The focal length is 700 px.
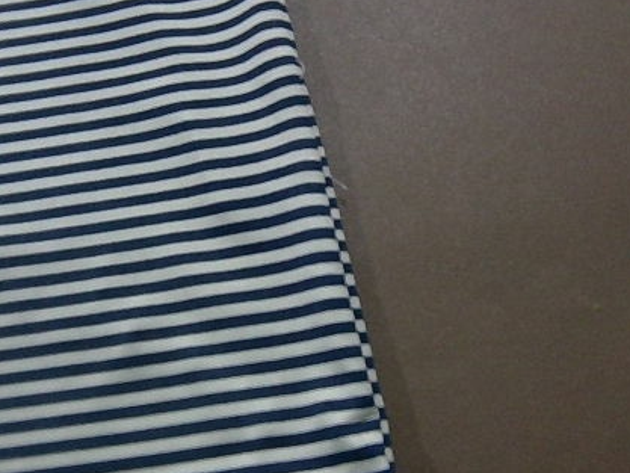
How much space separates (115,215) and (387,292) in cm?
7.9

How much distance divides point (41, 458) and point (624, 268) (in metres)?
0.160

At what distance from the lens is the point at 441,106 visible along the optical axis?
0.202 metres

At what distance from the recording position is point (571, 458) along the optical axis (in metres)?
0.173

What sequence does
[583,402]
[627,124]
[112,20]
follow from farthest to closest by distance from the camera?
1. [112,20]
2. [627,124]
3. [583,402]

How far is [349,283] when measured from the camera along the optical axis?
0.180 m

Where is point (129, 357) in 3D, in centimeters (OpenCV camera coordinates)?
(-4.9, 3.2, 18.5)

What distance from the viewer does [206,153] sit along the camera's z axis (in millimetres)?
199

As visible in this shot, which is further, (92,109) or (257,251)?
(92,109)

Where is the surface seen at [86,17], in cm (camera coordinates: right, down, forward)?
(-7.2, -6.9, 22.0)

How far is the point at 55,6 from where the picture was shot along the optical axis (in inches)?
8.78

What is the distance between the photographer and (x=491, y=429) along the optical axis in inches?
6.92

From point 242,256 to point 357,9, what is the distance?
8.5 cm

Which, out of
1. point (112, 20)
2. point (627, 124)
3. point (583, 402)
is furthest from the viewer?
point (112, 20)

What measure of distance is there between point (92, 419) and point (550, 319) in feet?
0.400

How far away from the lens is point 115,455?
178mm

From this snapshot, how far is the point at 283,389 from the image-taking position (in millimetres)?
176

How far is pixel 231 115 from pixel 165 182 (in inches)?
1.06

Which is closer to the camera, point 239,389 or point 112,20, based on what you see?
point 239,389

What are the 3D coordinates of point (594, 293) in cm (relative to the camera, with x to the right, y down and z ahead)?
(7.4, 1.5, 18.4)

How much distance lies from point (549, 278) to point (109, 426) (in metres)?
0.121

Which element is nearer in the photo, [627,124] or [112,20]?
[627,124]

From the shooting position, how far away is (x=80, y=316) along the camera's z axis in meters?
0.190
